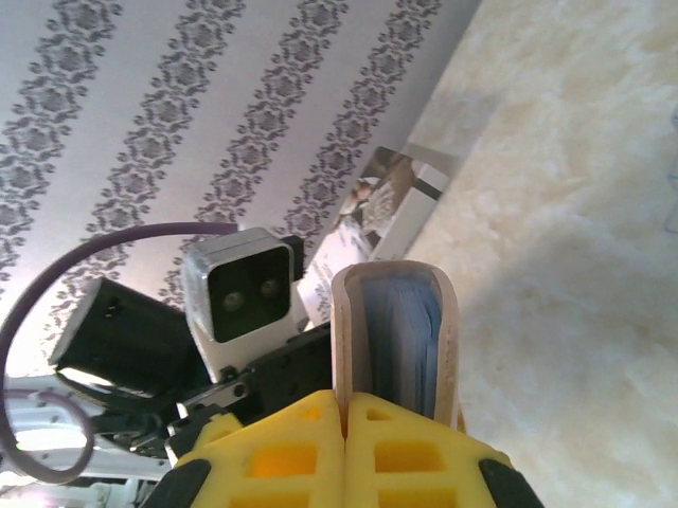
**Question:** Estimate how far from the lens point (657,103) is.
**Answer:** 32.2 cm

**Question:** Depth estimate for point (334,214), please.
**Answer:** 73.6 cm

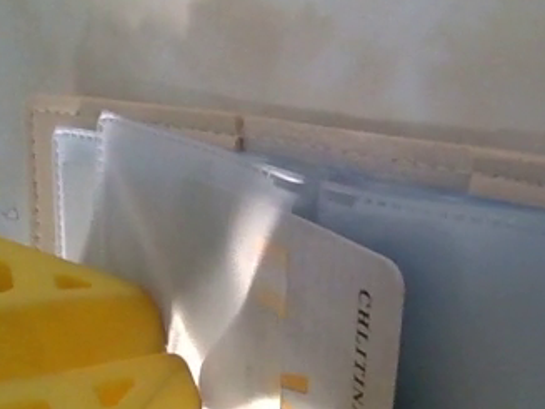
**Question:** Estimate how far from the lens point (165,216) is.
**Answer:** 11.8 cm

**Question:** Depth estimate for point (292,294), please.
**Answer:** 9.7 cm

